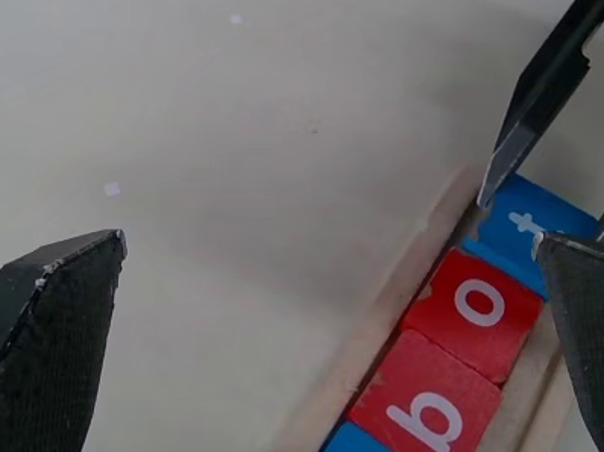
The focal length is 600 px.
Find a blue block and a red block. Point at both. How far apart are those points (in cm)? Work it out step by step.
Blue block: at (527, 210), depth ≈ 18.7 cm
Red block: at (425, 404), depth ≈ 15.6 cm
Gap in the image plane ≈ 6.5 cm
Depth gap = 18.7 - 15.6 = 3.1 cm
Total distance = sqrt(gap in the image plane^2 + depth gap^2) = sqrt(6.5^2 + 3.1^2) = 7.2 cm
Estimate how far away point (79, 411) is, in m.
0.081
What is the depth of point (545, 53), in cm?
17.7
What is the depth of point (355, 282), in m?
0.181
